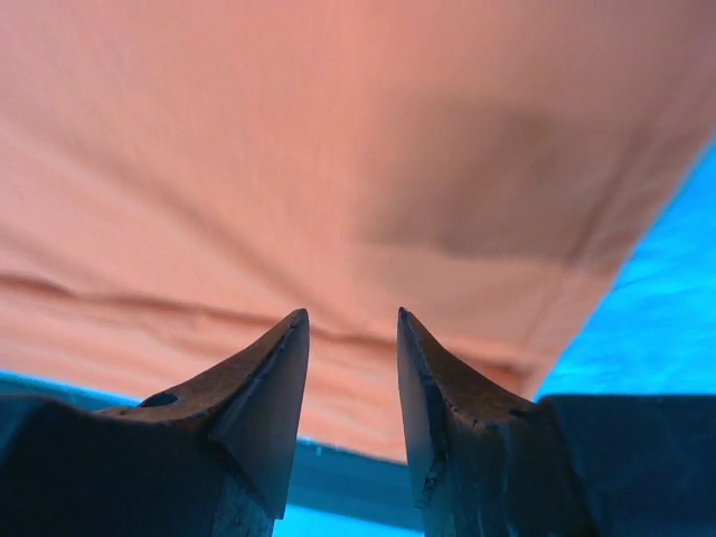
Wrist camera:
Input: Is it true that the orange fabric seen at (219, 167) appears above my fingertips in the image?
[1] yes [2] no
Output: [1] yes
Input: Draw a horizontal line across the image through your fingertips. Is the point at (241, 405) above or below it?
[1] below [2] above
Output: [1] below
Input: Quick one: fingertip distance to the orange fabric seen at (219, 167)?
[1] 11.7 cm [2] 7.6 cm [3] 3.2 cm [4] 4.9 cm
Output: [2] 7.6 cm
